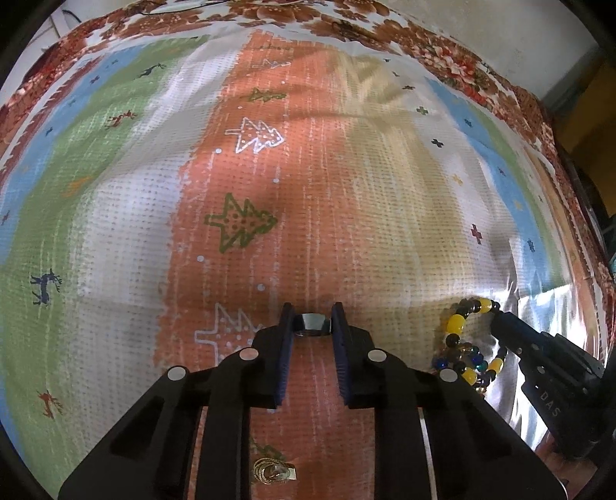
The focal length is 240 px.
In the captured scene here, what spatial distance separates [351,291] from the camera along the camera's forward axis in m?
0.13

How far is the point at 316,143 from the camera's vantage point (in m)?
0.17

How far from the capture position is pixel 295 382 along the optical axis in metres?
0.11

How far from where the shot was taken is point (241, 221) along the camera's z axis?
0.433ft

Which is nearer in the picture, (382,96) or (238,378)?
(238,378)

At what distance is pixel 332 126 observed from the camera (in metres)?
0.18

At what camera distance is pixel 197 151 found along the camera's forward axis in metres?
0.14

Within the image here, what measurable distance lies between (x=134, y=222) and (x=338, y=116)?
187 millimetres

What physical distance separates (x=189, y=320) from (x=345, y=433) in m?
0.10

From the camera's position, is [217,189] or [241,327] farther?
[217,189]

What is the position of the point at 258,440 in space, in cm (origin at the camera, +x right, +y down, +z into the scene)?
(-2.7, 9.5, 9.1)

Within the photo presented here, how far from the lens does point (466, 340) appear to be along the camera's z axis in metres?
0.14

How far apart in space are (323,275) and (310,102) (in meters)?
0.16

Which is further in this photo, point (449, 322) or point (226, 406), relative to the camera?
point (449, 322)

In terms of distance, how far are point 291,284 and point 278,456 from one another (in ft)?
0.32

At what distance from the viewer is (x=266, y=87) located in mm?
185

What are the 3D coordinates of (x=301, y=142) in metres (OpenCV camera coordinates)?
(-0.008, -0.085, 0.166)
